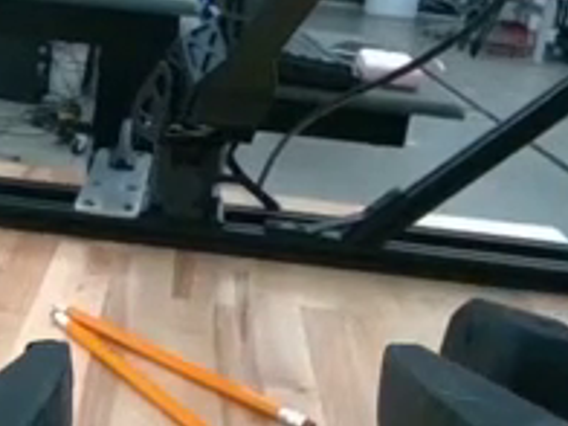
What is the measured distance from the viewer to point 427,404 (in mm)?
93

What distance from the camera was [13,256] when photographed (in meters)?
0.680

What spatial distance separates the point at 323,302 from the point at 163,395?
202 mm

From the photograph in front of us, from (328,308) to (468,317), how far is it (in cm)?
31.8

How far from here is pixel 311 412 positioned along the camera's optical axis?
0.537m

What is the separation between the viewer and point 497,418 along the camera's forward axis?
0.088 meters

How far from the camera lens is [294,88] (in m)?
0.727

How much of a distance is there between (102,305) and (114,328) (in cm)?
4.5

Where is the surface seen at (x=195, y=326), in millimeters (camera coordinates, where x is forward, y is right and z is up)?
(619, -60, -75)

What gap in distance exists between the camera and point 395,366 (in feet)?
0.342

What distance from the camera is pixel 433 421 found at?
0.093m

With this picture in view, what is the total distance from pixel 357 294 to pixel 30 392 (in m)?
0.641

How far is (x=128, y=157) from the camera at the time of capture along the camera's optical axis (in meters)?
0.758

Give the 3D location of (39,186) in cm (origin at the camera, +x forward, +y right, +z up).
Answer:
(75.5, -20.3, 2.1)

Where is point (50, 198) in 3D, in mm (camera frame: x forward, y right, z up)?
(750, -192, 12)

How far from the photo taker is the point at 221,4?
0.641m

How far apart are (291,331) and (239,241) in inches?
4.95

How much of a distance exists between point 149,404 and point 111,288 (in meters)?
0.155
